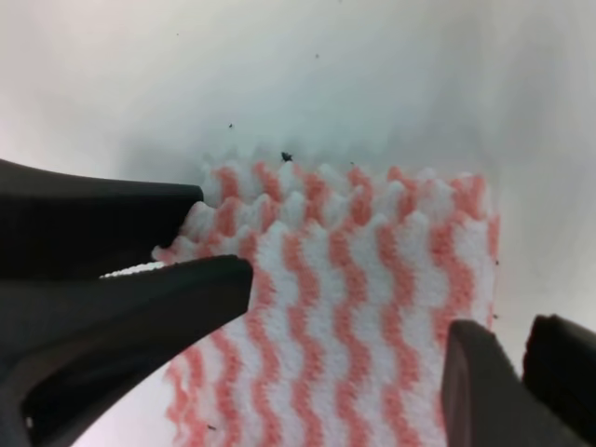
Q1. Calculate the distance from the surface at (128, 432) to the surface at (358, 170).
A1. 13.0 cm.

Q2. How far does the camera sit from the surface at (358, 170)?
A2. 16.6 cm.

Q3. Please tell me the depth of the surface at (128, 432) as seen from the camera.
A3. 21.2 cm.

